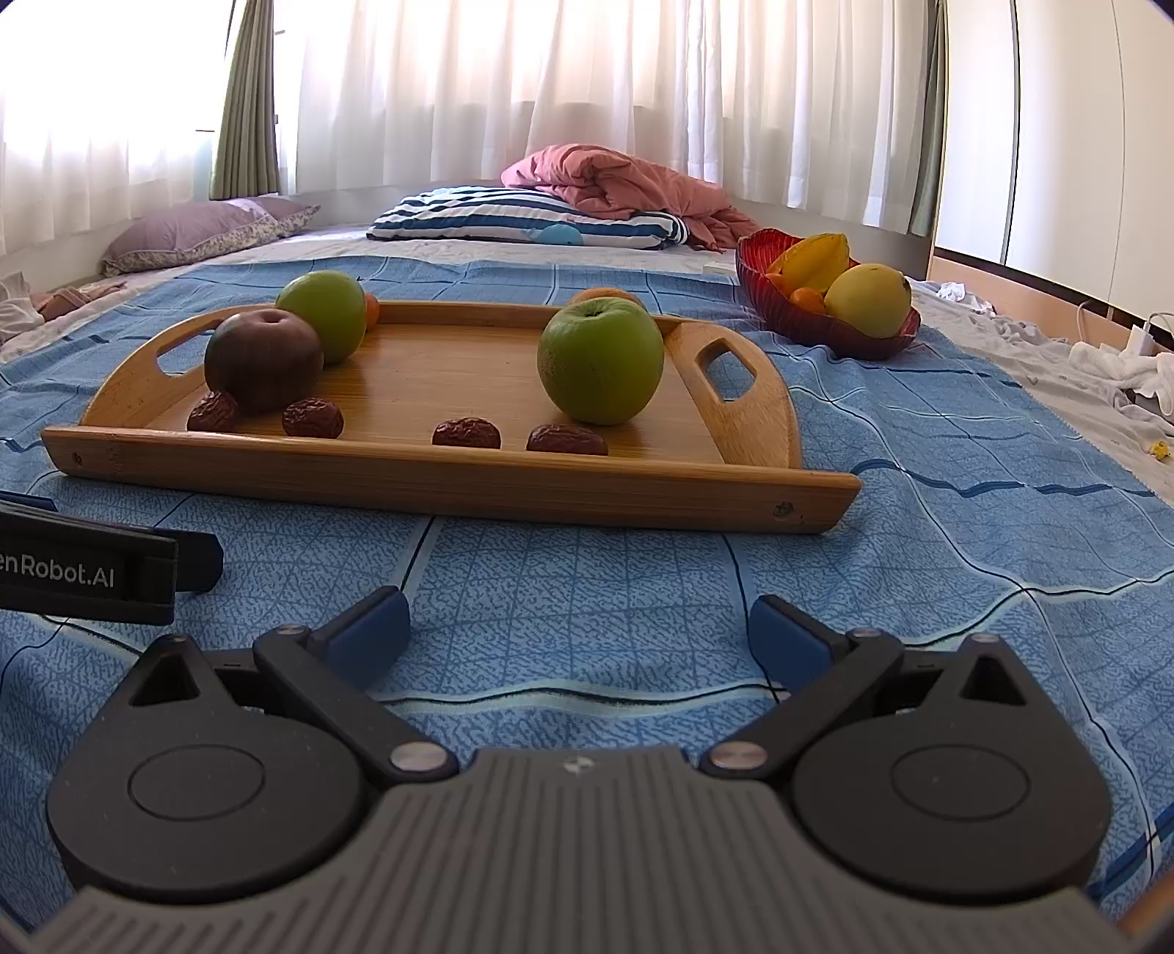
A gripper closing on the green apple at (601,352) needs an opening of about 5.7 centimetres.
The camera is separated from the red bowl at (764,246) by 58.0 centimetres.
The range from the camera to the blue checked cloth at (988,518) is 21.5 centimetres.
